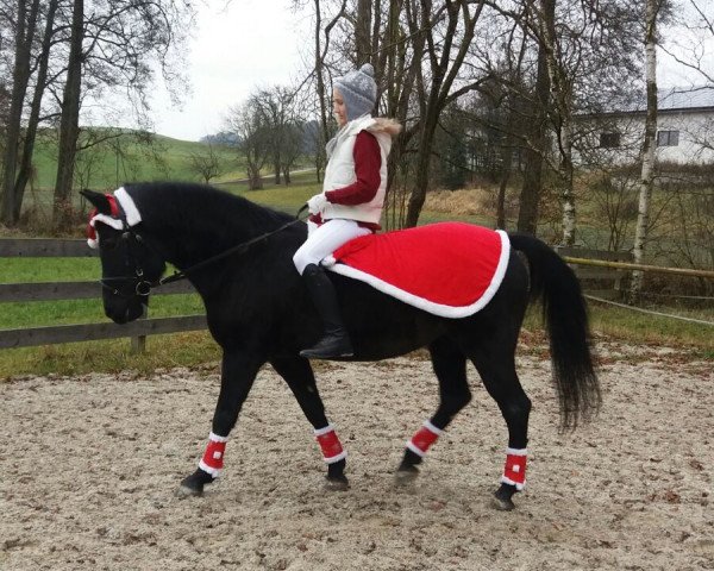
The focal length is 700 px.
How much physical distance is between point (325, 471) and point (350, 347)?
117cm

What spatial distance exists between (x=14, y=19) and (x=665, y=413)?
23741mm

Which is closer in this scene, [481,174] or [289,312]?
[289,312]

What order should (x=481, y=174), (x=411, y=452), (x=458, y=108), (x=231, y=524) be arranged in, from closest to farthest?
(x=231, y=524)
(x=411, y=452)
(x=458, y=108)
(x=481, y=174)

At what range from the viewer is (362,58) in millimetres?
11422

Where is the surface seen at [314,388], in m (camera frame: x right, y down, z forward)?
(-0.26, 0.64, 4.32)

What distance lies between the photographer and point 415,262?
3887mm

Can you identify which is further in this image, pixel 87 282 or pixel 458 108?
pixel 458 108

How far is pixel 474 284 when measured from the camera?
386 cm

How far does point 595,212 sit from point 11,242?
1236 cm

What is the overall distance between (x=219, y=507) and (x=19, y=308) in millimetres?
9015

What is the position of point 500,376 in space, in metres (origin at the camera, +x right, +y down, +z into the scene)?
(0.80, 0.51, 3.90)

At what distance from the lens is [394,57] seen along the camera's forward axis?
1123 cm

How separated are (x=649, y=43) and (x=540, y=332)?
5.82 metres

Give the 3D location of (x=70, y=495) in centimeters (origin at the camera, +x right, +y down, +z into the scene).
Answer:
(-167, 123, 406)

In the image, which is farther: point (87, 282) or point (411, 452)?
point (87, 282)

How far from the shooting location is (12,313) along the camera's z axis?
11023mm

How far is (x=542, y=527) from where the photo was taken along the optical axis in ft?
12.3

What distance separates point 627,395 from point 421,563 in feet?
14.9

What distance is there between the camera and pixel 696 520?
389 centimetres

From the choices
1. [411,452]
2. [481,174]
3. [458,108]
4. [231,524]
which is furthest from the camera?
[481,174]

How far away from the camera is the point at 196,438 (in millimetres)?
5328

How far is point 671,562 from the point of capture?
3.36m
